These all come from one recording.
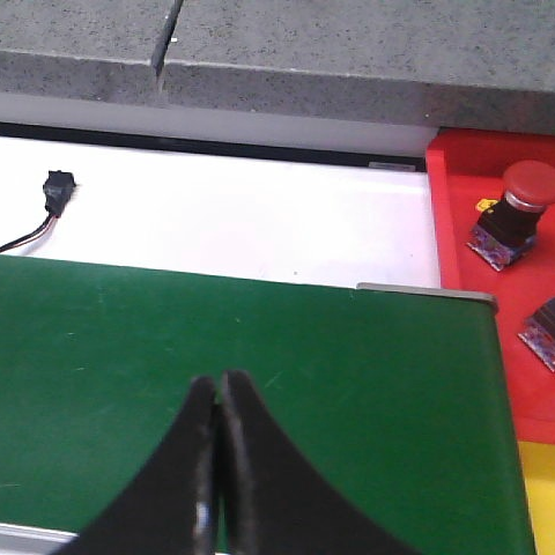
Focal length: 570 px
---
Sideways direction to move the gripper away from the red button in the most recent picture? left
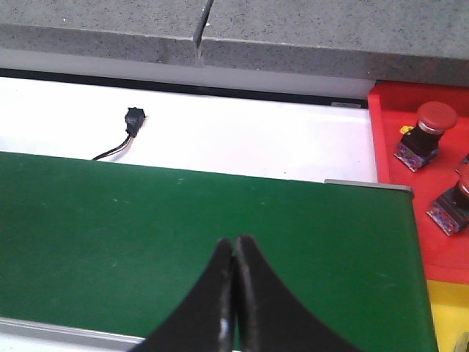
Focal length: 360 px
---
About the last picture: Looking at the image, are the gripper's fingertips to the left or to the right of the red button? left
